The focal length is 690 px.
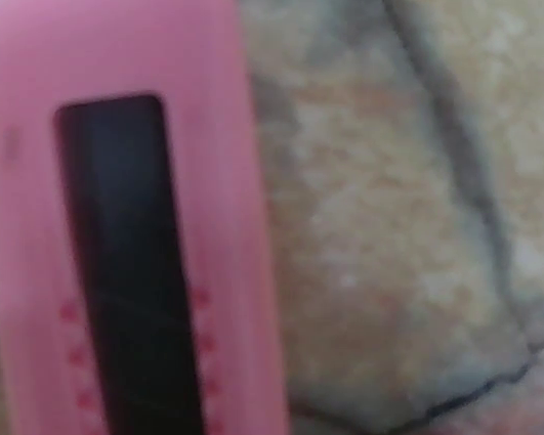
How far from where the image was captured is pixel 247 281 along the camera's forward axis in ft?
0.196

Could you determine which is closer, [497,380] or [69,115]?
[69,115]

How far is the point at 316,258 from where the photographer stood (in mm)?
72

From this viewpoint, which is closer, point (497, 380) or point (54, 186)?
point (54, 186)

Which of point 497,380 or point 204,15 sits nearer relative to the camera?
point 204,15

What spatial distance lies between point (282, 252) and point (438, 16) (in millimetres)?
30

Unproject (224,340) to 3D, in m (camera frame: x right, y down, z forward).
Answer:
(-0.004, 0.011, 0.060)

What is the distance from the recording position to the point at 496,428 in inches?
3.15

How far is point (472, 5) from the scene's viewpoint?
0.070 meters

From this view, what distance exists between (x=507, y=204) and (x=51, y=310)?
5.0cm

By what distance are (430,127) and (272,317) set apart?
1.07 inches

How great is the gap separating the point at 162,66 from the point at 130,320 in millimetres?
23

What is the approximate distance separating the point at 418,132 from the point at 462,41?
0.037 ft

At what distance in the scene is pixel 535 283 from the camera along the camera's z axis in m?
0.077

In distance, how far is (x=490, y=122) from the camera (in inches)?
2.85

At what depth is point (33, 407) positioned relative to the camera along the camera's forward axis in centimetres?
6.0

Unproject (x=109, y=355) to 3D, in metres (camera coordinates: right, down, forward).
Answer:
(-0.015, 0.012, 0.061)

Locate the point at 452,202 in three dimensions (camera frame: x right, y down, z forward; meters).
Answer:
(0.020, -0.002, 0.073)

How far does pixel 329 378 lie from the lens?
7.5 cm

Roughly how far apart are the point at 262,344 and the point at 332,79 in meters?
0.028

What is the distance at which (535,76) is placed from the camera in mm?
72
